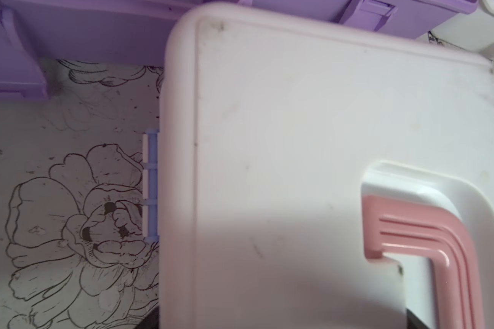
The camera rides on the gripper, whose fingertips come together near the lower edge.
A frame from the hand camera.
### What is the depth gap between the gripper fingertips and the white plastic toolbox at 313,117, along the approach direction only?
1.9 cm

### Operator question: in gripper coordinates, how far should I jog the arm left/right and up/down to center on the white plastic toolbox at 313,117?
0.9 cm right, then 6.7 cm up

